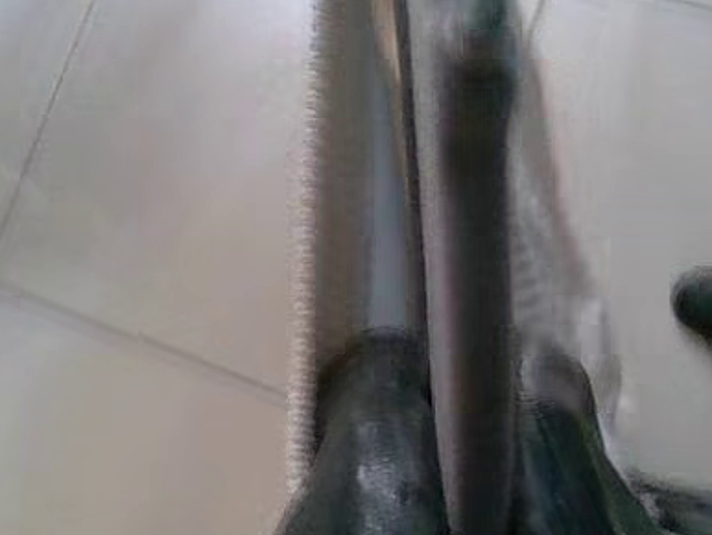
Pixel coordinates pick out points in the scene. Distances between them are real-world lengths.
Calculate the distance from the point at (37, 67) to the point at (406, 438). Answer in a sentence. distance from the point at (37, 67) to the point at (406, 438) is roughly 1.069 m
Length of the straight line joining the point at (35, 131) and the point at (135, 393)? Answer in a sentence. As the crow flies, the point at (35, 131) to the point at (135, 393) is 0.374 m.
At what distance from the camera does the point at (21, 67) appear? Answer in a sentence. The camera's distance to the point at (21, 67) comes out to 1.015 m.
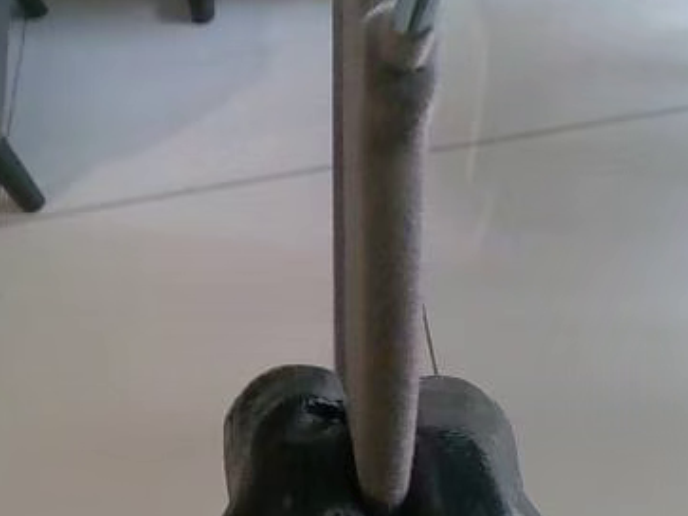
Calculate the distance from the point at (558, 141) to the point at (660, 63). Answer in a sentence. distance from the point at (558, 141) to the point at (660, 63) is roughly 0.193 m
Length of the straight line joining the point at (656, 279) and the point at (666, 137)? Answer in a sentence. As the crow flies, the point at (656, 279) to the point at (666, 137) is 0.205 m.
At what distance from the camera does the point at (558, 141) appear? Answer in a sentence. The camera's distance to the point at (558, 141) comes out to 0.989 m.
